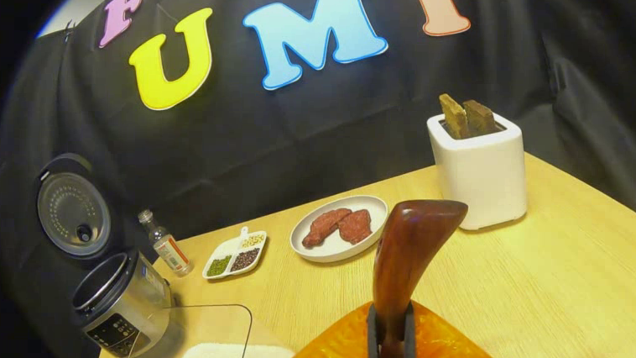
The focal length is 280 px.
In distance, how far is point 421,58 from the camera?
671 millimetres

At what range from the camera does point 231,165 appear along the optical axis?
0.810m

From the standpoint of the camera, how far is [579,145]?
0.504 m

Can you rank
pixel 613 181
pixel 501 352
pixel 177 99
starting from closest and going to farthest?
pixel 501 352, pixel 613 181, pixel 177 99

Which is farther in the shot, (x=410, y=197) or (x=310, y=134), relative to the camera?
(x=310, y=134)

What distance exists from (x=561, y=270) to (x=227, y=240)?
73.1 cm

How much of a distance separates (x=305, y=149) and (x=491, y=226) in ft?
1.847

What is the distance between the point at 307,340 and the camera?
0.291 m

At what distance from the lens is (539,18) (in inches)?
18.88

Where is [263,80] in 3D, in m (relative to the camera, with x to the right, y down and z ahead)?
(-0.175, -0.321, 0.733)

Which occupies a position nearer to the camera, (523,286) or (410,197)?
(523,286)

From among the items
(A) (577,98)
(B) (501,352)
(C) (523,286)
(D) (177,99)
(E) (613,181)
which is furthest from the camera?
(D) (177,99)

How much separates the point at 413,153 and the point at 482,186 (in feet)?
1.550

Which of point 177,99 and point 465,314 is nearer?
point 465,314

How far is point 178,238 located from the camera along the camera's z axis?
0.894 m

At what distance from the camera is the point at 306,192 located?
827 millimetres

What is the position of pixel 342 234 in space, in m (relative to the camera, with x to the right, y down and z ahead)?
(0.044, 0.118, 0.494)

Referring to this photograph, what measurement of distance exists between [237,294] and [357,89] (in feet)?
2.122

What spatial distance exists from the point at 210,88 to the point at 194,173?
11.84 inches

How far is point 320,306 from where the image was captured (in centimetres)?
34.9

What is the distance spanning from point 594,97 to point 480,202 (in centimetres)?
60.6

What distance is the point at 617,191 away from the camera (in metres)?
0.380

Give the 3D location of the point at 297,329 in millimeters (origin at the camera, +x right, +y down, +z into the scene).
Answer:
(-43, 231, 318)
